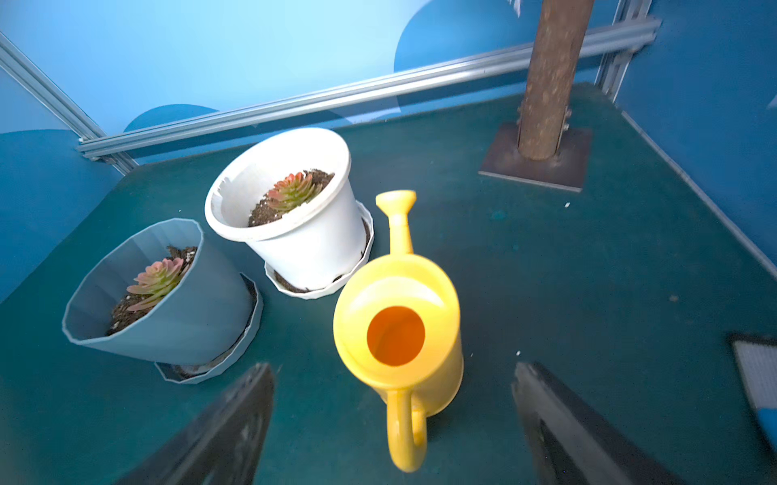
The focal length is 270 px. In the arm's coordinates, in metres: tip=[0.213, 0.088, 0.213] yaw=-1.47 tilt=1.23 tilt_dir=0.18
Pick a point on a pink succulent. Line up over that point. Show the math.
Pink succulent: pixel (155, 281)
Going straight down, the gripper lands at: (438, 458)
Gap right in the image: about -0.292 m
Gap up in the image: about 0.137 m
Image right, in the arm's axes = (cos(yaw), sin(yaw)) = (cos(-1.47), sin(-1.47)) = (0.101, -0.995)
Image up, in the arm's axes = (-sin(yaw), cos(yaw)) = (0.995, 0.101)
Move = gap right * image right + gap up * image up = -0.292 * (0.101, -0.995) + 0.137 * (0.995, 0.101) = (0.107, 0.304) m
New position = tip + move = (0.213, 0.088) + (0.107, 0.304) = (0.320, 0.392) m
Length of the move = sqrt(0.107^2 + 0.304^2) = 0.322 m
Lined up before the move (within 0.02 m)? 0.322 >= 0.02, so no
